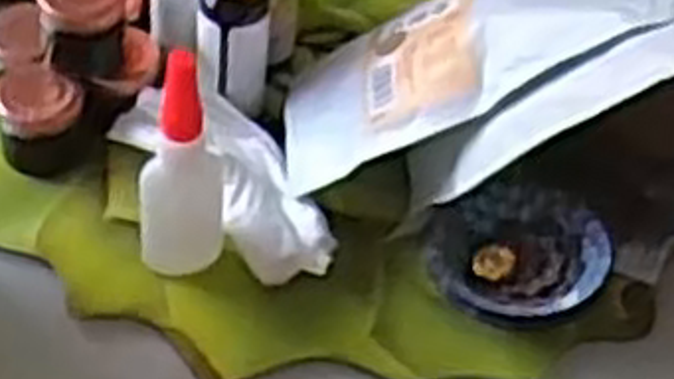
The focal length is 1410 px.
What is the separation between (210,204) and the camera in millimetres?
628

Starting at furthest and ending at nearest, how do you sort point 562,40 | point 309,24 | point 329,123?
1. point 309,24
2. point 329,123
3. point 562,40

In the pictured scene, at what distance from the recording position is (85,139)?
2.325 feet

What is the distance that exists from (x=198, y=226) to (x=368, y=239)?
0.093 metres

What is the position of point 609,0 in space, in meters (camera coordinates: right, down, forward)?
(0.115, -0.080, 0.606)

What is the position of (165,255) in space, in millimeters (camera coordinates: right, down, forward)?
(-78, 30, 637)

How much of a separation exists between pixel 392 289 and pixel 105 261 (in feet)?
0.441

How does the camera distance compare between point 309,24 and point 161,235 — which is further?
point 309,24

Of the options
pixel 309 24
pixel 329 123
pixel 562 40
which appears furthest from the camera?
pixel 309 24

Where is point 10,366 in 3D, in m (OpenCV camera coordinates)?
(-0.145, 0.079, 0.623)

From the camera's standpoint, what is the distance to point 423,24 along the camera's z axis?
26.33 inches

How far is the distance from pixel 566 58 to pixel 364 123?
10.3cm

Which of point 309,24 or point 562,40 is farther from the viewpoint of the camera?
point 309,24

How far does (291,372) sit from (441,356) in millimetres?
67

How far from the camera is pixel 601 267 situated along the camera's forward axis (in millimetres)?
625

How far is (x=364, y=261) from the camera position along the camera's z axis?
67.2 cm

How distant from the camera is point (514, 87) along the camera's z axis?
0.612m

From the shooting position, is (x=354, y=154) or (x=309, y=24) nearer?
(x=354, y=154)

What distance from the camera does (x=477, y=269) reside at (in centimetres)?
64.2

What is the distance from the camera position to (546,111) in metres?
0.594

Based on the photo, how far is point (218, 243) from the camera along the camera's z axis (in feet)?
2.117

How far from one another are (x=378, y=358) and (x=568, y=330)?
0.280ft

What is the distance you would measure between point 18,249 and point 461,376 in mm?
213
